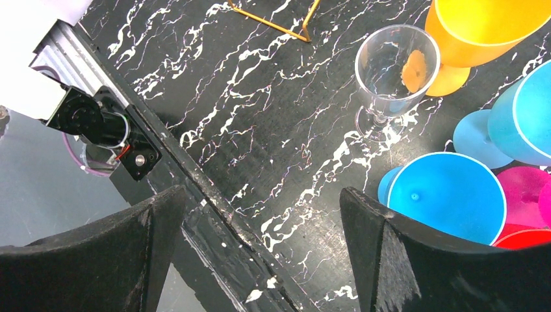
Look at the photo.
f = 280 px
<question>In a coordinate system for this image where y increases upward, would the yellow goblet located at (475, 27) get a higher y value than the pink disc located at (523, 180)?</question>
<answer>Yes</answer>
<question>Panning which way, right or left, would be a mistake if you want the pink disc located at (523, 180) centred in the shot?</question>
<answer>Left</answer>
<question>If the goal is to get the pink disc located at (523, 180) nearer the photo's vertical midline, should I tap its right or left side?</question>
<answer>Right</answer>
